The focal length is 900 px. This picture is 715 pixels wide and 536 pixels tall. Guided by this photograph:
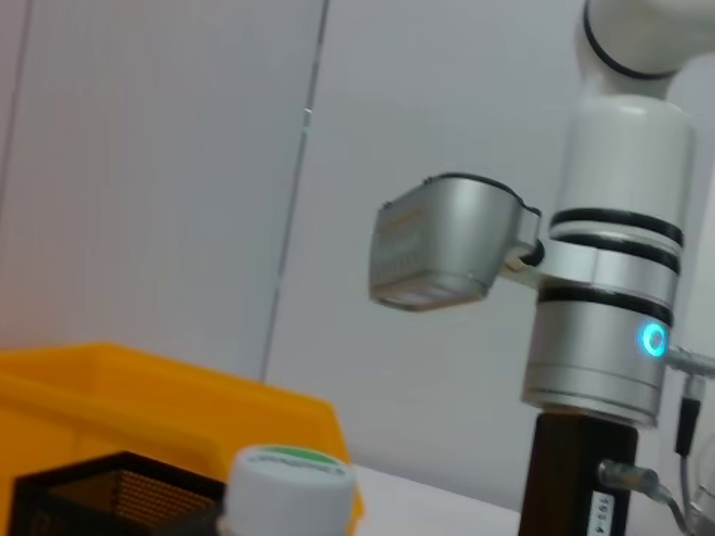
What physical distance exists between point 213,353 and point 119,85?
0.284m

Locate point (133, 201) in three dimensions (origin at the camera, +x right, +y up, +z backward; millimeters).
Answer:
(-170, 50, -697)

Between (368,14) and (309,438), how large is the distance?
0.504 m

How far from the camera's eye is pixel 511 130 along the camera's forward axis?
87.3cm

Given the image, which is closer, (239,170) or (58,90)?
(58,90)

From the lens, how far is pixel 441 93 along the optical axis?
89.5cm

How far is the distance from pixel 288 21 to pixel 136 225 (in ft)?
0.942

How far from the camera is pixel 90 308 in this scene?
671mm

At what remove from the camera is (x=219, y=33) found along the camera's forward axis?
769 mm

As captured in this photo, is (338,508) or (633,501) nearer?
(338,508)

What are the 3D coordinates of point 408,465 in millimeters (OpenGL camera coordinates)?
(51, -194, -893)

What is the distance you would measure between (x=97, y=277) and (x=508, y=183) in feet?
1.314

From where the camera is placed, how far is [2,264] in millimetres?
584

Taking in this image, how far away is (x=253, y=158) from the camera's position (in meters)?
0.855

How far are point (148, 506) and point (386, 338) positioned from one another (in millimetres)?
482

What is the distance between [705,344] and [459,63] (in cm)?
178.2

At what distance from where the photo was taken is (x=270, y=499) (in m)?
0.218

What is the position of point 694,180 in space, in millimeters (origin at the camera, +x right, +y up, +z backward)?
(309, 80, -827)

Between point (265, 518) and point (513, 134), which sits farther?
point (513, 134)

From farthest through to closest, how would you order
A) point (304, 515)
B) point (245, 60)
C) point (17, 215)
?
point (245, 60) > point (17, 215) > point (304, 515)

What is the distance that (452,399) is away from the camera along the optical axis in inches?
34.73

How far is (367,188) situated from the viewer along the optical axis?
91.7cm

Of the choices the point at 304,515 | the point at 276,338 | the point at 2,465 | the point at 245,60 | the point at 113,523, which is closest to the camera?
the point at 304,515
